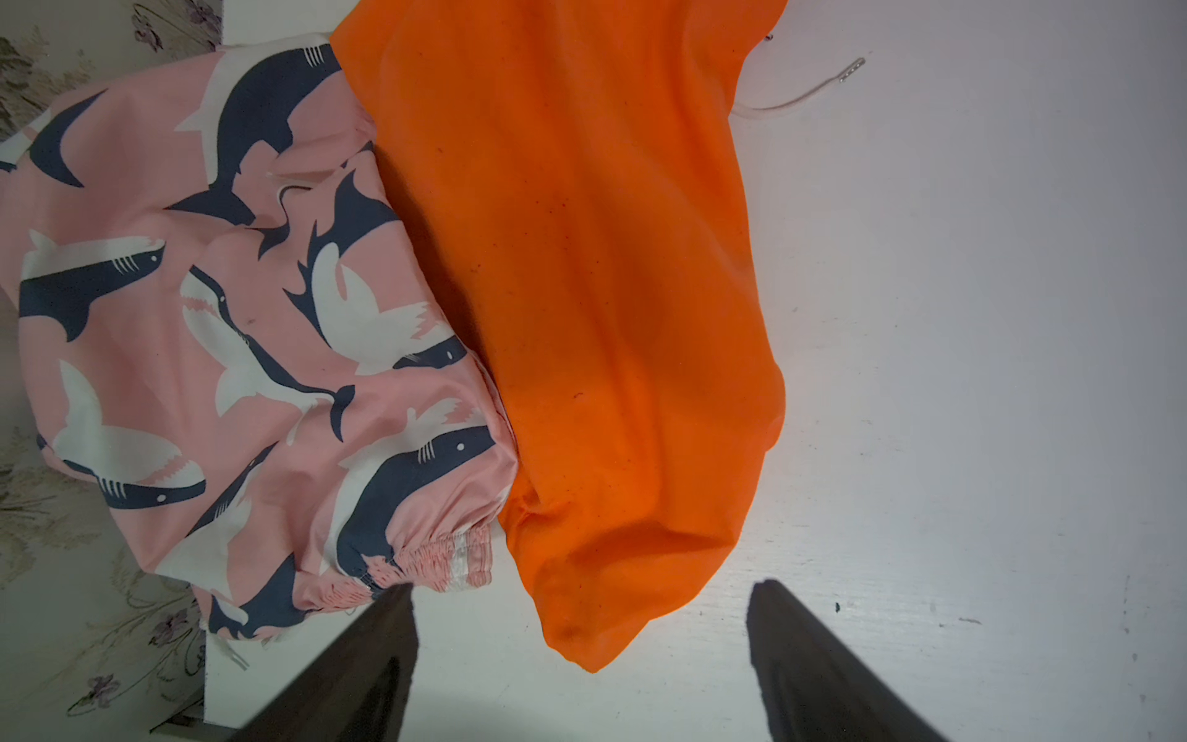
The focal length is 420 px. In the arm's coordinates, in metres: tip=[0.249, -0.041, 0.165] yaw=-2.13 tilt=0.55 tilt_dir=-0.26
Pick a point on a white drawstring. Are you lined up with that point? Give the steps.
White drawstring: pixel (781, 109)
Where the gripper would land: (631, 477)
Gap right in the picture ≈ 0.086 m
Gap up in the picture ≈ 0.196 m
Picture right, in the arm's axes = (cos(yaw), sin(yaw)) = (cos(-2.13), sin(-2.13)) = (-0.531, -0.848)
Picture up, in the arm's axes = (-sin(yaw), cos(yaw)) = (0.848, -0.531)
Move = gap right · picture right + gap up · picture up = 0.086 · (-0.531, -0.848) + 0.196 · (0.848, -0.531) = (0.121, -0.177) m
New position = tip + move = (0.249, -0.041) + (0.121, -0.177) = (0.370, -0.218) m
Length of the move = √(0.121² + (-0.177)²) = 0.214 m
Lined up (within 0.02 m)? 0.214 ≥ 0.02, so no
